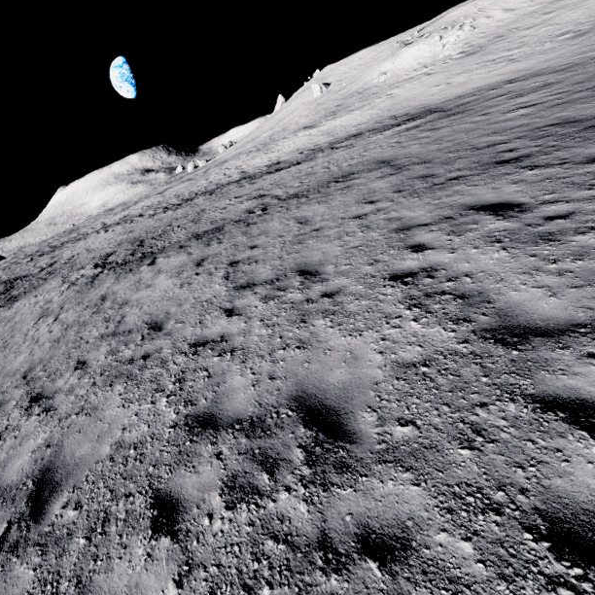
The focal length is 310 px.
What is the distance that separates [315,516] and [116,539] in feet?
7.36

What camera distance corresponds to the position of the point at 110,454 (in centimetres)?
450

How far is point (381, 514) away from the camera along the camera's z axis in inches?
100

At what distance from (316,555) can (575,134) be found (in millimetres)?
11250

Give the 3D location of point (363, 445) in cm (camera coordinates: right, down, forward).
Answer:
(67, 150, 313)

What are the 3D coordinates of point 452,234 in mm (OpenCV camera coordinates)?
(3076, -1246, 6154)

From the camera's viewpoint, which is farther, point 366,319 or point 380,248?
point 380,248

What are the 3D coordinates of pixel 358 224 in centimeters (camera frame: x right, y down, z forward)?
(169, -204, 864)

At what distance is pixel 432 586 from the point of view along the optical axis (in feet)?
6.77

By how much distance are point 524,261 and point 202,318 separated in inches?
246

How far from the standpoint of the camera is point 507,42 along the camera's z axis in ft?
102

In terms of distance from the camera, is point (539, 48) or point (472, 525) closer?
point (472, 525)

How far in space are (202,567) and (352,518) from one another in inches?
55.1

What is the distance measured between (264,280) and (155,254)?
10222mm

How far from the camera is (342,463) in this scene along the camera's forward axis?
3049 millimetres

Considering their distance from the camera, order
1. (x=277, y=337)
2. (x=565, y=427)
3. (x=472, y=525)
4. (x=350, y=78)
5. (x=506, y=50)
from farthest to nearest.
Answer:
(x=350, y=78) > (x=506, y=50) > (x=277, y=337) > (x=565, y=427) > (x=472, y=525)

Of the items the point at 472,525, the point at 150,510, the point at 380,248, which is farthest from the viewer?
the point at 380,248

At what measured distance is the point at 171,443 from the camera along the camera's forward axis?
4213 mm

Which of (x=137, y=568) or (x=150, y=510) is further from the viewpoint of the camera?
(x=150, y=510)

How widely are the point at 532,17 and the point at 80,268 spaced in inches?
1964

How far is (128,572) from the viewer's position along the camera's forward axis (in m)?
2.93

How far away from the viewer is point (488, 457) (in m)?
2.60

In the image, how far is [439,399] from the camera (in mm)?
3254
